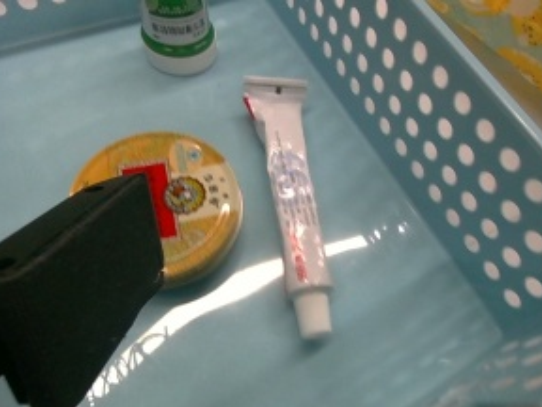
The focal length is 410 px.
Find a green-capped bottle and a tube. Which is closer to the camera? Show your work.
Green-capped bottle: at (175, 32), depth ≈ 20.9 cm
Tube: at (292, 206), depth ≈ 18.6 cm
Depths: 18.6 < 20.9
Closer to the camera: tube
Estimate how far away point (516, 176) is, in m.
0.153
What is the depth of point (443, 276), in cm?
20.1
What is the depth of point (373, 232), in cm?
20.7
